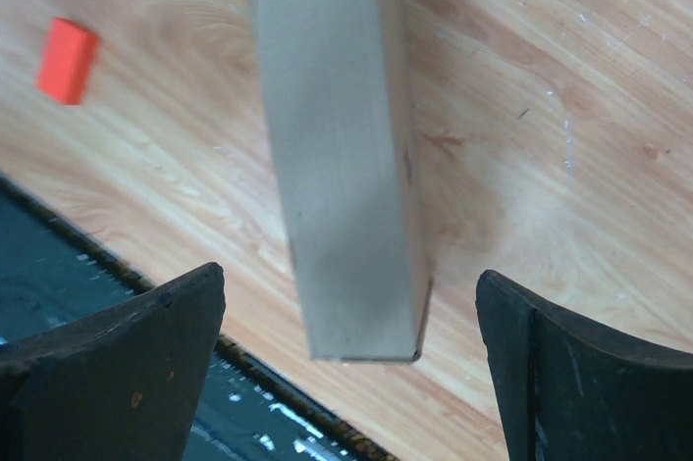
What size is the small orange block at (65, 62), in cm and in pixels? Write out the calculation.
Real size ≈ 5.2 cm
Endpoints: (55, 98), (78, 24)
Size in pixels = sqrt((78 - 55)^2 + (98 - 24)^2) = 77 px
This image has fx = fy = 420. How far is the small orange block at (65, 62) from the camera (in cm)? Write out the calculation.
Depth = focal length * real size / size in pixels = 420 * 5.2 / 77 = 28.4 cm
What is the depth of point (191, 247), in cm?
30.1
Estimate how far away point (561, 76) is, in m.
0.229
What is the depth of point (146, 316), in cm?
9.8
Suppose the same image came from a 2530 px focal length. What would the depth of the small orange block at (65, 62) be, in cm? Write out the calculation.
Depth = focal length * real size / size in pixels = 2530 * 5.2 / 77 = 170.9 cm
